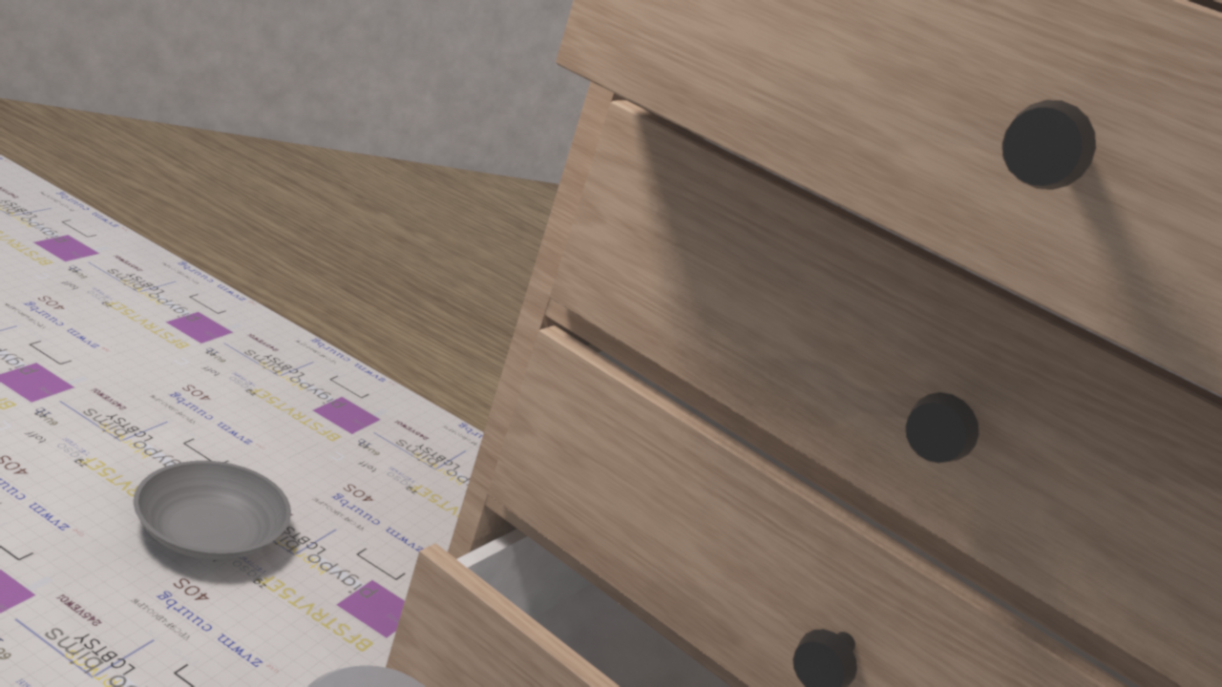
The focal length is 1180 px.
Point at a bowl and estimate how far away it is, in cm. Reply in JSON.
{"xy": [211, 509], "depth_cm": 76.1}
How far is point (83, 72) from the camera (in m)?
2.97
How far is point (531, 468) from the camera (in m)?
0.61
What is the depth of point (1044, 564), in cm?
46.4
